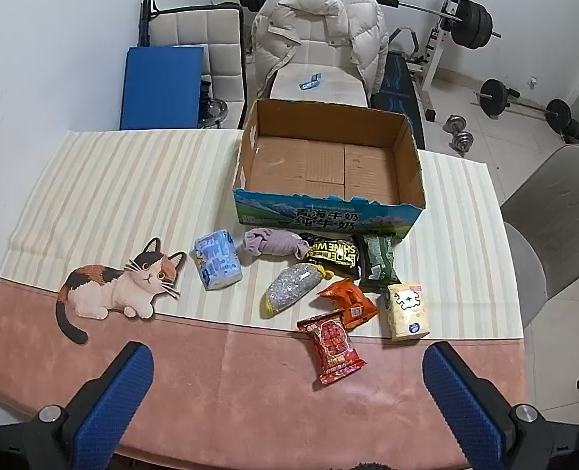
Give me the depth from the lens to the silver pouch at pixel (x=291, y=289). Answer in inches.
21.6 in
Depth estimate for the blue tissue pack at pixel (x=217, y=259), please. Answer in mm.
563 mm
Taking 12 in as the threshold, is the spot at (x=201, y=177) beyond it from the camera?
yep
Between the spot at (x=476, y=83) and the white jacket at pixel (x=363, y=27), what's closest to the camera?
the white jacket at pixel (x=363, y=27)
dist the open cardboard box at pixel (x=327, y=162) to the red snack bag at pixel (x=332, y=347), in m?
0.418 m
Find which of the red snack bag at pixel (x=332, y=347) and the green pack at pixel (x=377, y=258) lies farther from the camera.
the green pack
